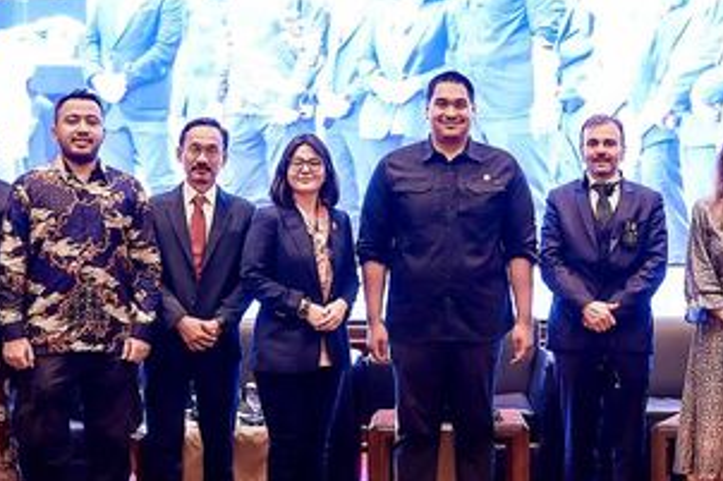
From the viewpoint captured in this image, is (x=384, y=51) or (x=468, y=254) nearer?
(x=468, y=254)

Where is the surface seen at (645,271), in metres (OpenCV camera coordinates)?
(0.88, 0.10, 4.10)

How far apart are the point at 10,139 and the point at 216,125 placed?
8.57 ft

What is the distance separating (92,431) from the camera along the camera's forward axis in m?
3.96

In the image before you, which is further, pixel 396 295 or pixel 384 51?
pixel 384 51

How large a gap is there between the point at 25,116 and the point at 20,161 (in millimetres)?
215

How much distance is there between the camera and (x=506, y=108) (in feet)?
21.0

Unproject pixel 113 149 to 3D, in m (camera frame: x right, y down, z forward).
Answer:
(-1.16, -0.43, 6.47)

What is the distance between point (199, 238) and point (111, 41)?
2629 mm

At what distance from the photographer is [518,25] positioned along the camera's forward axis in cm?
640

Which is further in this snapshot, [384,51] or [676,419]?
[384,51]

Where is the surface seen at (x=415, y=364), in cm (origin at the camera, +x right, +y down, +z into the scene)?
(17, 38, 413)

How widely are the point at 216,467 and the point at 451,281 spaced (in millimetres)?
903

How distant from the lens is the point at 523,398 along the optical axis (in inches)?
228

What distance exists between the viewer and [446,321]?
409 cm

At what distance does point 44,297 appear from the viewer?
3880 millimetres

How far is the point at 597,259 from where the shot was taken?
13.6 feet

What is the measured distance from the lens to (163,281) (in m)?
4.07

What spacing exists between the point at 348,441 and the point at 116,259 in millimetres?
1874

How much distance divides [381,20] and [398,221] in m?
2.45

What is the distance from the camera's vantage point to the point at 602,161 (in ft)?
13.7
